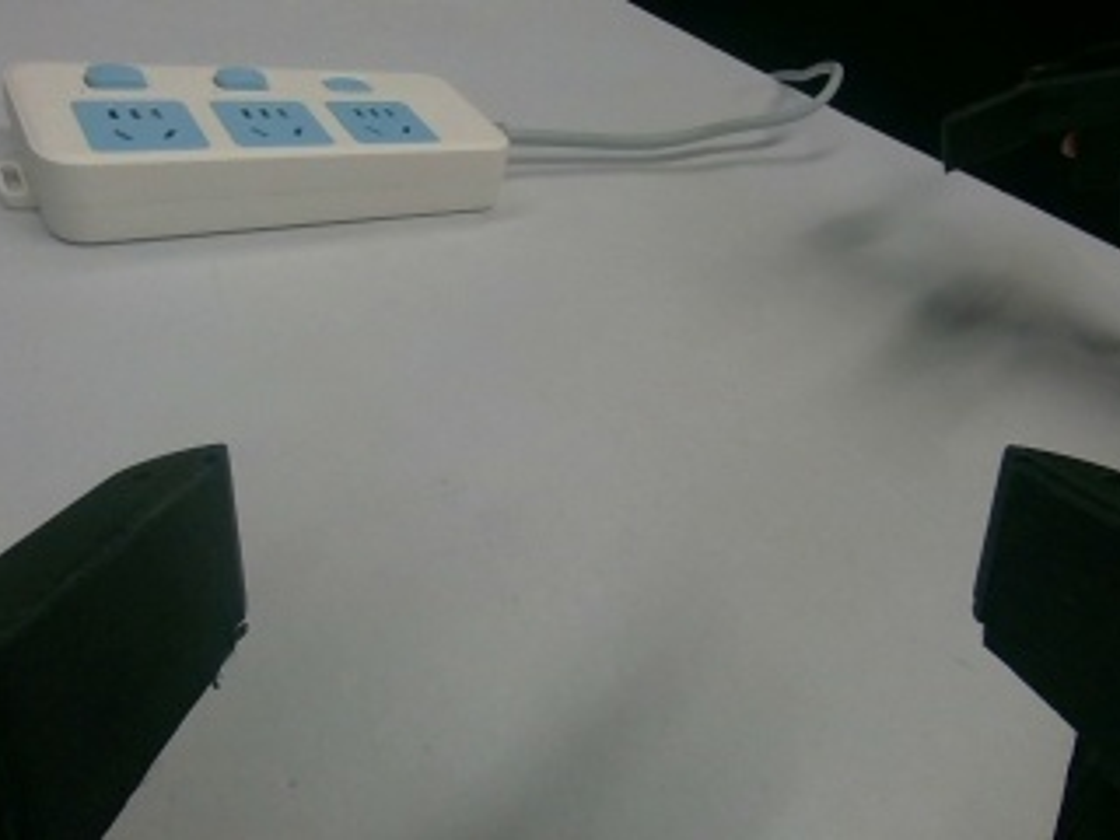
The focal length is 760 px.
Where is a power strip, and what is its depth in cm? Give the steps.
Location: (176, 148)
Opposite edges: (22, 152), (505, 152)
Span in pixels = 505 - 22 = 483 px
True span ~ 16.1 cm
Depth = focal length * true span / span in pixels = 760 * 16.1 / 483 = 25.3 cm
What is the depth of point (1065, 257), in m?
0.466
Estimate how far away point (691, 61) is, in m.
0.547
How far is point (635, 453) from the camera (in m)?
0.236
